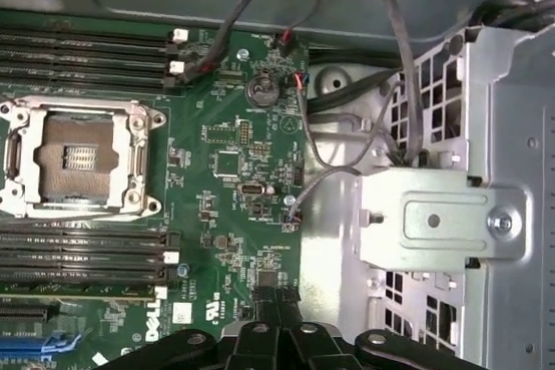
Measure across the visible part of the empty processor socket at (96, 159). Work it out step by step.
Physical size ≈ 8.4 cm
Edges: (6, 155), (145, 162)
Size in pixels = √((145 − 6)² + (162 − 155)²) = 139 px
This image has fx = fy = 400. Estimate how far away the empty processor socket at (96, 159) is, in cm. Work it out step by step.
Distance from the camera = focal length × physical size / size in pixels = 400 × 8.4 / 139 = 24.2 cm
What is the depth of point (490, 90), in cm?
19.8
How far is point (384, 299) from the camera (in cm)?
26.7
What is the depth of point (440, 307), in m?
0.21
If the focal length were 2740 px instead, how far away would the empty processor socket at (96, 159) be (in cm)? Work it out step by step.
Distance from the camera = focal length × physical size / size in pixels = 2740 × 8.4 / 139 = 165.6 cm
